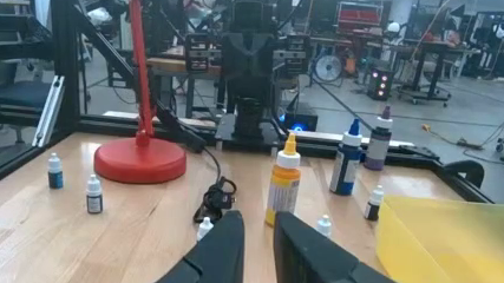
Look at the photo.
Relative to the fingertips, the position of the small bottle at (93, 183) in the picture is higher.
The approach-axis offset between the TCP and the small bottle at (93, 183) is 35.8 cm.
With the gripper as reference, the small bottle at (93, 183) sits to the left.
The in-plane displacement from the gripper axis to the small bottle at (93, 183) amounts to 17.7 cm to the left and 12.3 cm down.
